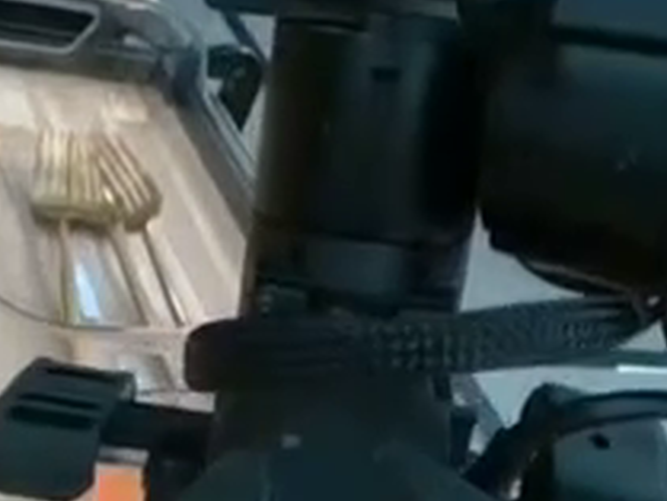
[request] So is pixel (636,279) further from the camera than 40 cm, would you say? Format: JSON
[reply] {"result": false}
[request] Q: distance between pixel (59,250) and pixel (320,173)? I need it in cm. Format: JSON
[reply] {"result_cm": 31.6}
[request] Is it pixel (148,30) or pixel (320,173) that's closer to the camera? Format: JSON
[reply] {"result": "pixel (320,173)"}
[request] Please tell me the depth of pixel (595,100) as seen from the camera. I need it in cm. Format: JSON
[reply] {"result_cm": 21.1}
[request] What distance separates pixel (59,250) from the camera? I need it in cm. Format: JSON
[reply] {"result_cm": 52.6}
